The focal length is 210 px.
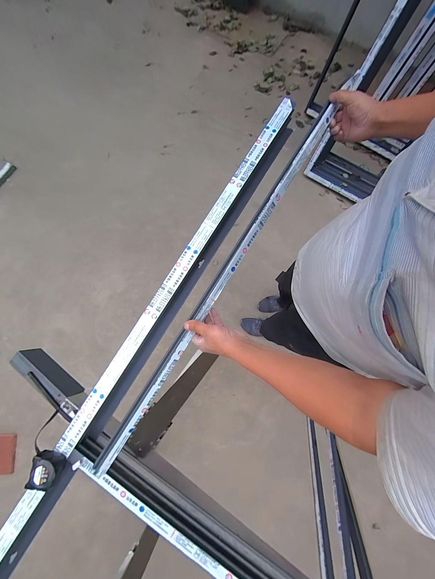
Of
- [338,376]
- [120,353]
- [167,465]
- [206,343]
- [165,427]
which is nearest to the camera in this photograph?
[338,376]

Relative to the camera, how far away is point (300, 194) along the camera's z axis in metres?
1.592

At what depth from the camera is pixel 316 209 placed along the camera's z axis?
62.42 inches

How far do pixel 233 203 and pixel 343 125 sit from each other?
12.72 inches

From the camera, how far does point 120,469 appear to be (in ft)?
1.731

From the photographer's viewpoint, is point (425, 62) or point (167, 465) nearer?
point (167, 465)

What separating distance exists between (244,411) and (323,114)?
1450 millimetres

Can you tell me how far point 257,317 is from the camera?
1388 mm

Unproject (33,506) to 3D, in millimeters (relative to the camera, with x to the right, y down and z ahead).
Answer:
(-438, 517, 501)

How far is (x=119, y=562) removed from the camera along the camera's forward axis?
4.025 feet

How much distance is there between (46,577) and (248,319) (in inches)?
68.23

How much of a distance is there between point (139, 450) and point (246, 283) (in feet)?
3.567

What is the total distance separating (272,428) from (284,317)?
0.834 meters

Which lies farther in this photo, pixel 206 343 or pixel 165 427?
pixel 165 427

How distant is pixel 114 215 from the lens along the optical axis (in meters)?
1.673

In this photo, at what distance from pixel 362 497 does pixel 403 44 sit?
106.80 inches

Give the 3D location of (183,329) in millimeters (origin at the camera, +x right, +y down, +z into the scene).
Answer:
(-78, 93, 485)

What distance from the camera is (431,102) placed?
398 millimetres

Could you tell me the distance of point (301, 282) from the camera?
0.440m

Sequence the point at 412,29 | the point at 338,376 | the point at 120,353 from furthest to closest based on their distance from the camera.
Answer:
the point at 412,29
the point at 120,353
the point at 338,376

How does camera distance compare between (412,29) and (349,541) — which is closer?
(349,541)

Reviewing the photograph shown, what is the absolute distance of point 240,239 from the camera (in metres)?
0.501

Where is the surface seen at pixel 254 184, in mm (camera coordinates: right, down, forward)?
(117, -335, 670)
